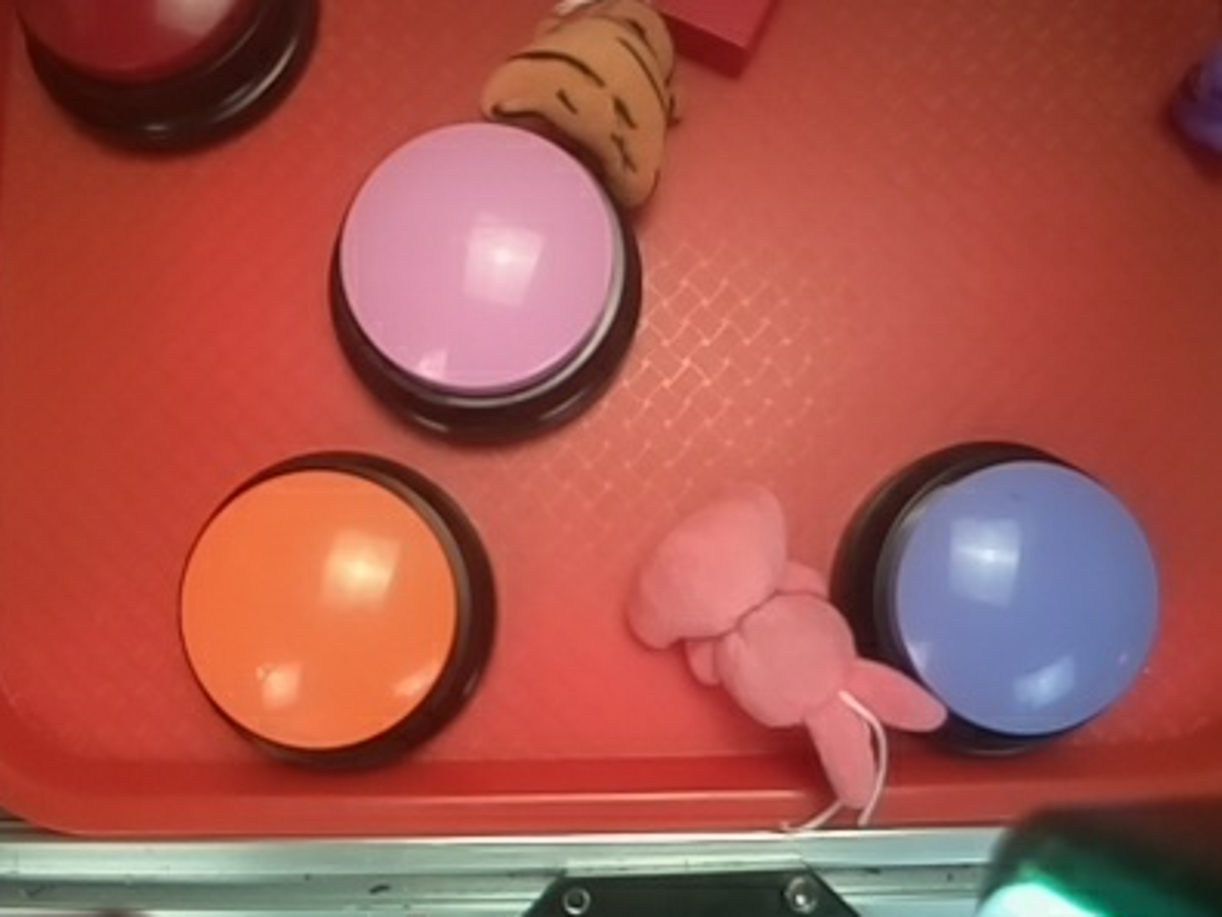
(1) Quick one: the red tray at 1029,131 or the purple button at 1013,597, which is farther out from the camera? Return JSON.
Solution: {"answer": "red tray"}
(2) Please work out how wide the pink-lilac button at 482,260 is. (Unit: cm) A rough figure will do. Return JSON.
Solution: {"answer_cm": 7}
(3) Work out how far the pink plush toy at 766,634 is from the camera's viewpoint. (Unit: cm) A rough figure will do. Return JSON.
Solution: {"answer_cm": 27}
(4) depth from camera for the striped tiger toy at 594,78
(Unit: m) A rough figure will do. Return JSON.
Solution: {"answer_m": 0.27}
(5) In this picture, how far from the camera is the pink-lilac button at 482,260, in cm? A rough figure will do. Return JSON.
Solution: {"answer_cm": 26}
